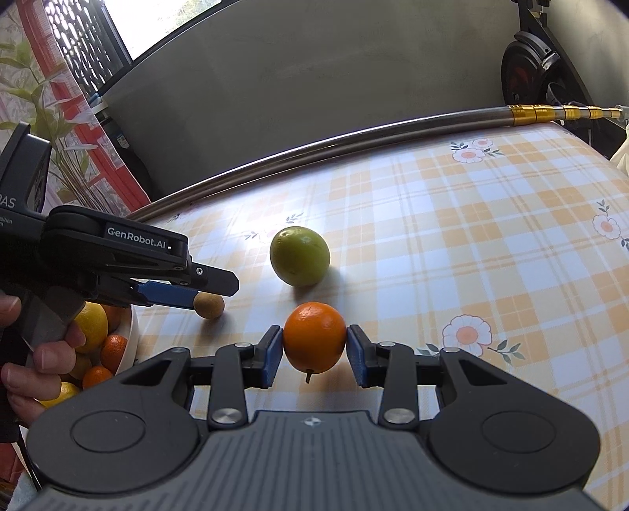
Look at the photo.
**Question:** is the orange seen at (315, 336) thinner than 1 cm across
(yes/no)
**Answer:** No.

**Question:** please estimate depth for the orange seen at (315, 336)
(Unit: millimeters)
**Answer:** 125 mm.

